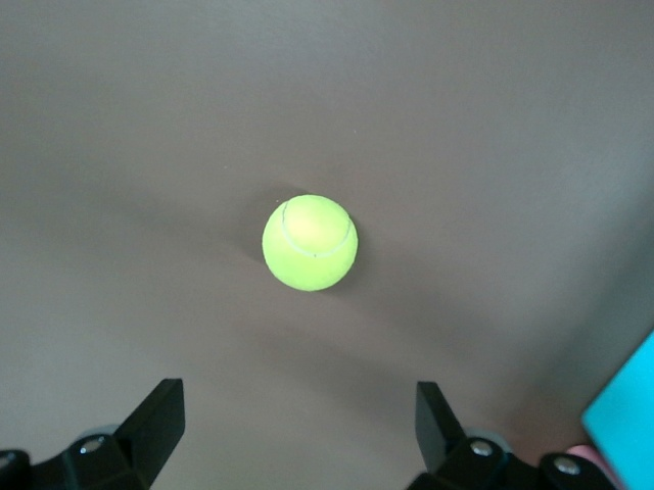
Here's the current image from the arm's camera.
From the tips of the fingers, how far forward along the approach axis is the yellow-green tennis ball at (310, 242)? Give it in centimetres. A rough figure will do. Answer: 11
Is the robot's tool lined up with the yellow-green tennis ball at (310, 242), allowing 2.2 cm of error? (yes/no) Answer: no
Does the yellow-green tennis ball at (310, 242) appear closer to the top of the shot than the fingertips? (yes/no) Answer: yes
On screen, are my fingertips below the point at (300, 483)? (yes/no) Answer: no
